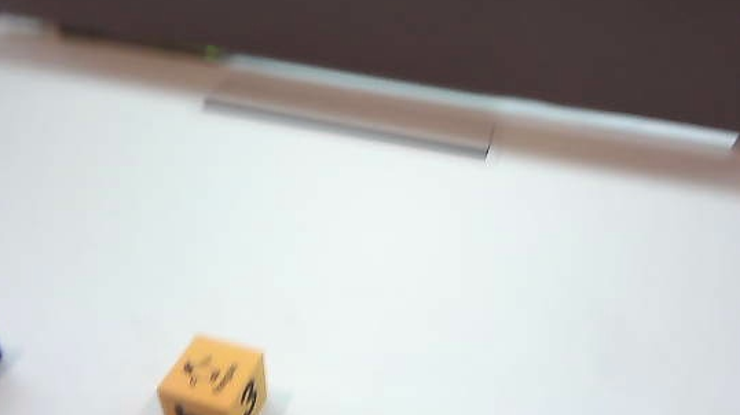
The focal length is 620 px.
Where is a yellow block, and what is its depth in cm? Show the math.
Position in the image: (213, 392)
Edge pixels: (165, 377), (262, 405)
Apparent span = √((262 - 165)² + (405 - 377)²) = 101 px
True span ≈ 6.7 cm
Distance from the camera = focal length · true span / apparent span = 620 · 6.7 / 101 = 41.1 cm
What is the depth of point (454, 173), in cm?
70.4
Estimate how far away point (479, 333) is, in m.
0.511
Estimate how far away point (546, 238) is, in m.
0.617
